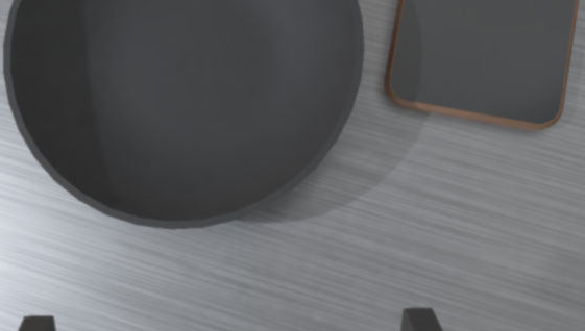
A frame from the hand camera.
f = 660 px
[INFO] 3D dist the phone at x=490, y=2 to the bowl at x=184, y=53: 129 mm
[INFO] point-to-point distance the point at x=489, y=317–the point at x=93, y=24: 203 mm
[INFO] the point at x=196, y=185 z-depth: 264 mm
